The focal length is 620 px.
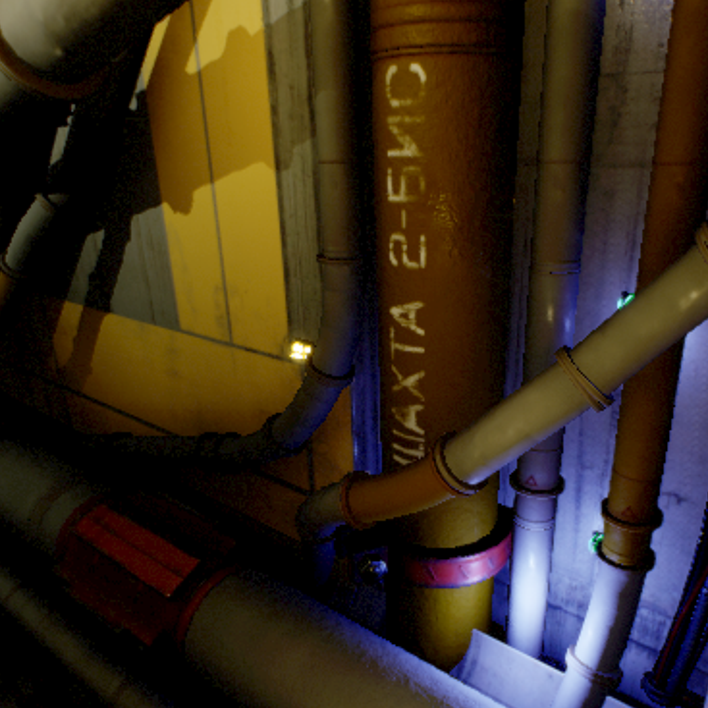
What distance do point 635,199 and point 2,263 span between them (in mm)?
4865

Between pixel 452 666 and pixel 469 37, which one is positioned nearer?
pixel 469 37

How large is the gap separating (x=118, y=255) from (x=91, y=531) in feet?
7.74

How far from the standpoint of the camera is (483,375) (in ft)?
11.0

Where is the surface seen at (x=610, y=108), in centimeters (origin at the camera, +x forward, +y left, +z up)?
(302, -128, 120)

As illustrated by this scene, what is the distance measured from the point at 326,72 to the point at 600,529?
302 cm

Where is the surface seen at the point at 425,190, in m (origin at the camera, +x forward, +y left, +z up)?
(3.05, -0.36, 0.79)

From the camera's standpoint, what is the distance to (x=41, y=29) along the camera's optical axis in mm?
3157

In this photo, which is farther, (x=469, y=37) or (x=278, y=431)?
(x=278, y=431)

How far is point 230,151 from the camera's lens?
169 inches

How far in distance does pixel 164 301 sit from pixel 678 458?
4073 mm

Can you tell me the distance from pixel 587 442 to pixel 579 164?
160 cm

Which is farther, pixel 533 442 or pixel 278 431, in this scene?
pixel 278 431

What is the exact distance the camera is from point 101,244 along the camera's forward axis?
5.77m

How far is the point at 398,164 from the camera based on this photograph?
3.10 m

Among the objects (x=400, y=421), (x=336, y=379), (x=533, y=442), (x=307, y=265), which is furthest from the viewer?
(x=307, y=265)

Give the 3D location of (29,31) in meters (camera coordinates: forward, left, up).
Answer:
(3.21, 1.52, 1.52)

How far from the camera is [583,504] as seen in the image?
3654 millimetres

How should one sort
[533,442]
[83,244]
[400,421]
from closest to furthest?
[533,442] < [400,421] < [83,244]

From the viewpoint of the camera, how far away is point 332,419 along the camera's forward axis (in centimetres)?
432

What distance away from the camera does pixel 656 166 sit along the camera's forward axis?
8.51 ft

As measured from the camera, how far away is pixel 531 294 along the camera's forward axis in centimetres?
313

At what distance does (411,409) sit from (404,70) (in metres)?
1.71
